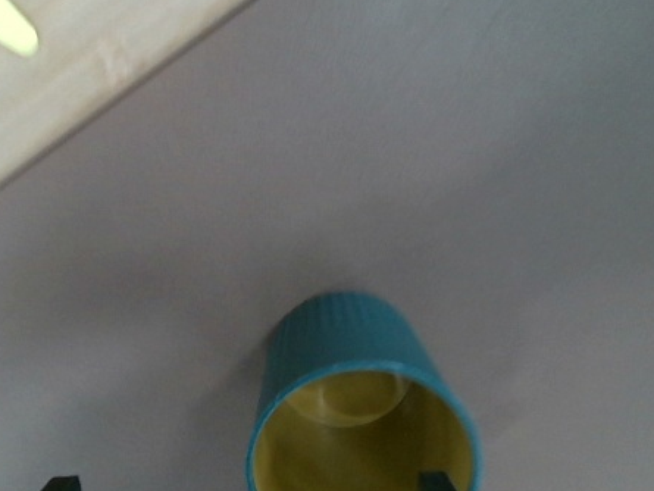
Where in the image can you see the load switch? Not visible.
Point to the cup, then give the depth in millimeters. (362, 429), 269 millimetres
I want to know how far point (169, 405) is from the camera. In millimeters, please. 280
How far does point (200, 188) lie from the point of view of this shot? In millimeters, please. 261
